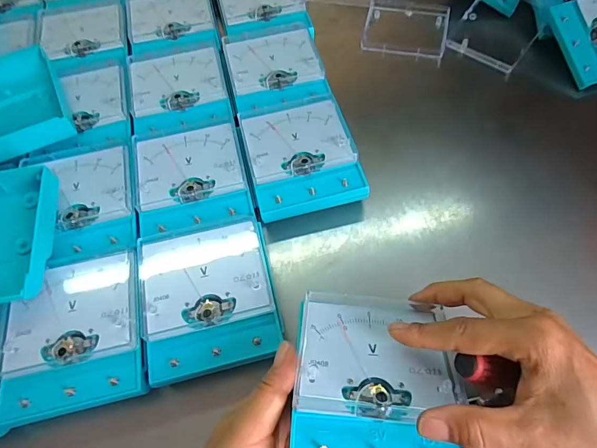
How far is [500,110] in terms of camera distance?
42.1 cm

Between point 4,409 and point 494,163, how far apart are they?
461mm

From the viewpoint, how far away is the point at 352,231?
0.365 metres

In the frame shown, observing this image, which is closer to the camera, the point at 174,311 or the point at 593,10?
the point at 174,311

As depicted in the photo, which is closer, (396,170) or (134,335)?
(134,335)

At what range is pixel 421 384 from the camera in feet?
0.785

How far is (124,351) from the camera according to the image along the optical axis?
0.293 meters

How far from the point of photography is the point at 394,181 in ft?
1.279

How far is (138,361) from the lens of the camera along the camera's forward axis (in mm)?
293

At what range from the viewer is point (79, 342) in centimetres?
29.8

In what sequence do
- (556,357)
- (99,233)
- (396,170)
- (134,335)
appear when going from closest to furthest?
(556,357) < (134,335) < (99,233) < (396,170)

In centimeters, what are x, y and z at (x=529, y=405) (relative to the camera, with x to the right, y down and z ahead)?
(11.6, 9.1, 19.5)

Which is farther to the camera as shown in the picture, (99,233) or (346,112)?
(346,112)

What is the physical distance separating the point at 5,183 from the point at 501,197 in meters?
0.448

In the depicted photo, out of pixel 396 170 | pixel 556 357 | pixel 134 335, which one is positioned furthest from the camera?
pixel 396 170

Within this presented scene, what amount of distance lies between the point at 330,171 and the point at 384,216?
0.217ft

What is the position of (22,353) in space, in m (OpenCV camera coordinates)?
(-0.200, 0.094, 0.295)

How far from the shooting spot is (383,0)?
0.528m

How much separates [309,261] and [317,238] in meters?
0.023

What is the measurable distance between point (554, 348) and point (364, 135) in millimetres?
275

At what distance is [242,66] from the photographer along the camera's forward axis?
428 millimetres

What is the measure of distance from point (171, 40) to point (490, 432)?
0.479 metres

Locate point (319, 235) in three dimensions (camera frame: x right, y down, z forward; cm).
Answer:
(1.9, 1.0, 36.5)
